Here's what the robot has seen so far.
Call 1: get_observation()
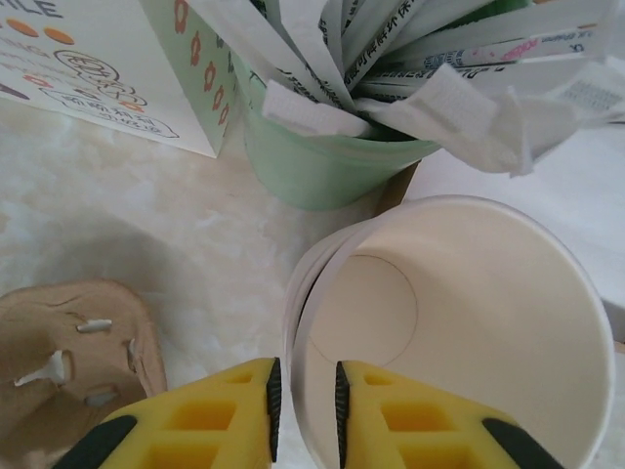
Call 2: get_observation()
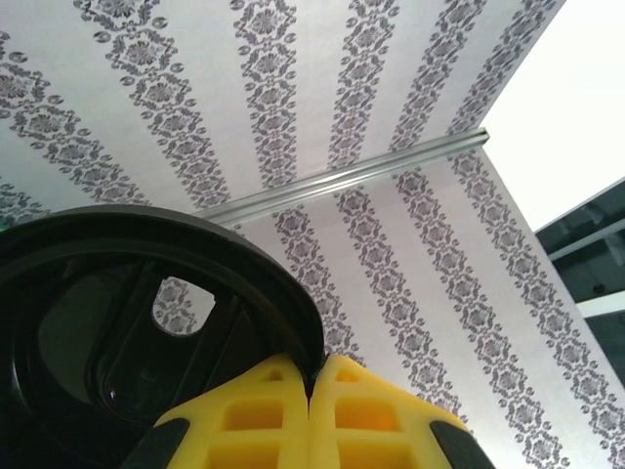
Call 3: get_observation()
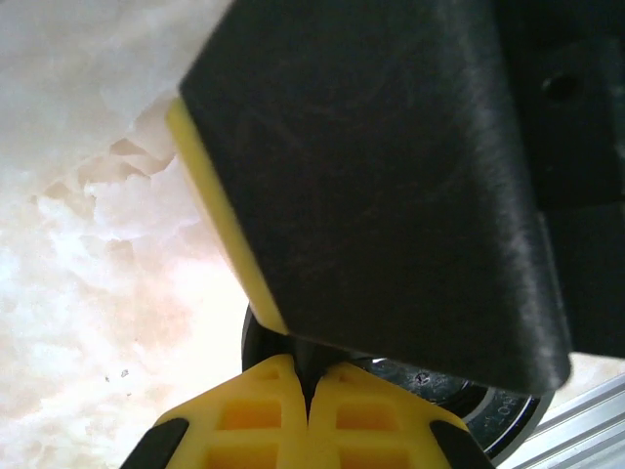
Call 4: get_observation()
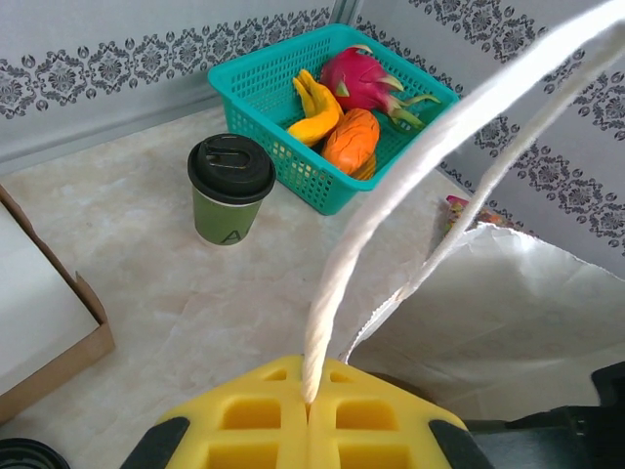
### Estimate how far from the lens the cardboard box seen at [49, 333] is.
32.8 centimetres

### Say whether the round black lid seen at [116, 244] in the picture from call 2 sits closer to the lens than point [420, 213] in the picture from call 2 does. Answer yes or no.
yes

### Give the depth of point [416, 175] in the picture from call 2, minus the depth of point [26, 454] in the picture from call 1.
64.3 centimetres

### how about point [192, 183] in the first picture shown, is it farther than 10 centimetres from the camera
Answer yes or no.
yes

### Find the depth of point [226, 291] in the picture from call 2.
9.7 centimetres

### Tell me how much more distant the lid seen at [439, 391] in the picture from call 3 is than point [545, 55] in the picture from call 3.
6.9 centimetres

